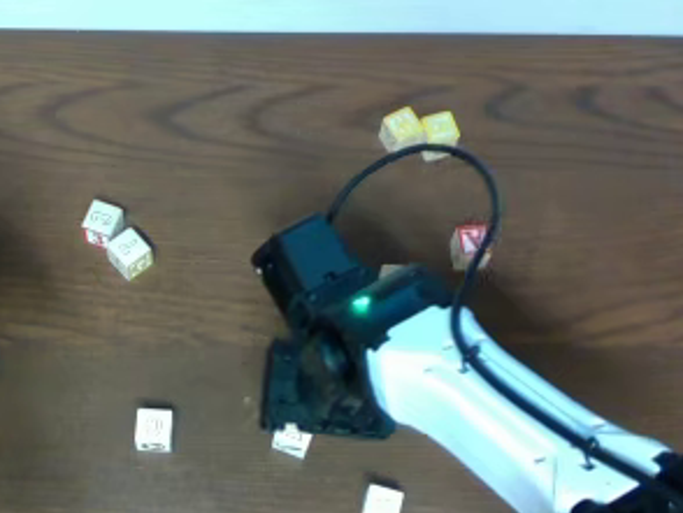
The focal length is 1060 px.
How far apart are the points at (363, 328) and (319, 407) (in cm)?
16.2
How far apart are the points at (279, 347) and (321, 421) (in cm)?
6.5
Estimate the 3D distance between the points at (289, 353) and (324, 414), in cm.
5.8
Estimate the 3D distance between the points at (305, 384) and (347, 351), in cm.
14.4
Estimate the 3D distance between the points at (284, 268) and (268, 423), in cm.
15.4
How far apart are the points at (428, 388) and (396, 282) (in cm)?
9.6
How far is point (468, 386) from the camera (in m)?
0.564
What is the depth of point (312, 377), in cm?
76.5
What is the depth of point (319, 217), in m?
0.707
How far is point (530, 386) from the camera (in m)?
0.552
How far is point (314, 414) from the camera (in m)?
0.800
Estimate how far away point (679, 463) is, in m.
0.483
